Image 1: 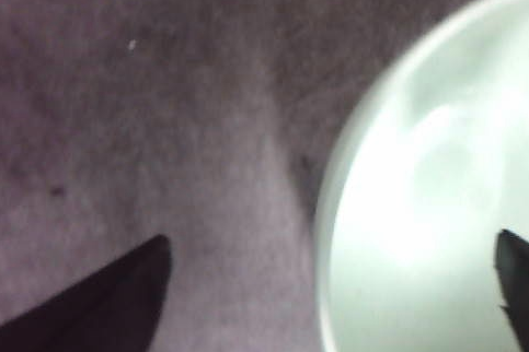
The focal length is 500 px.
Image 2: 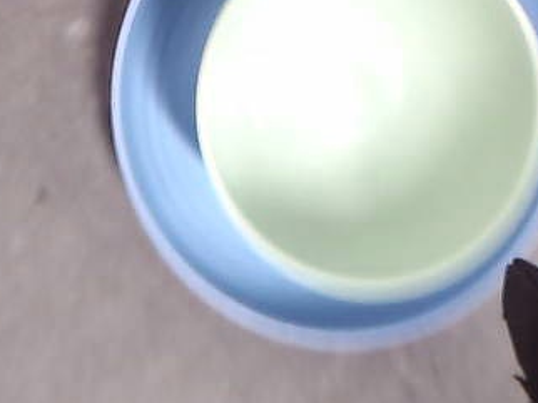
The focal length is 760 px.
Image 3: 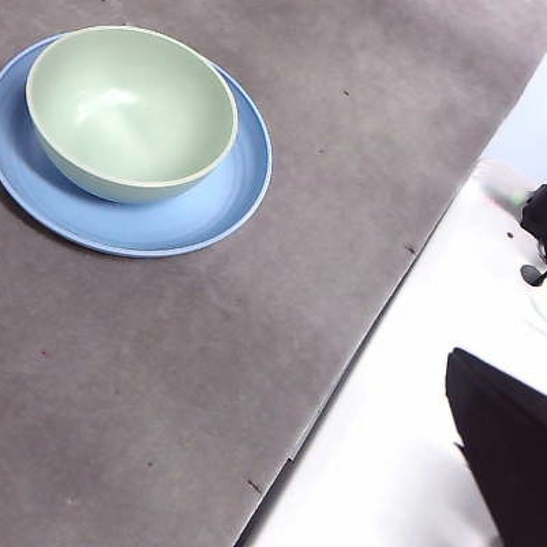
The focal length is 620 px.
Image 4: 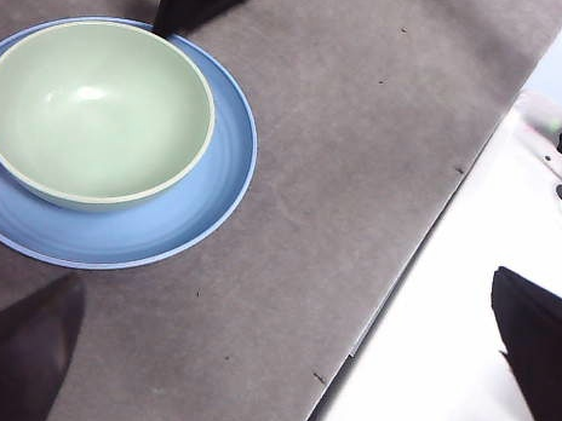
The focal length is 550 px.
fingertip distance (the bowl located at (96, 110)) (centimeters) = 31.7
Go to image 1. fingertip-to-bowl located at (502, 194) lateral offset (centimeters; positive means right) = 6.0
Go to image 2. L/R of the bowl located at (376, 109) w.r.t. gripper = right
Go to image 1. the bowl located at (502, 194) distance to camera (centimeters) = 18.3
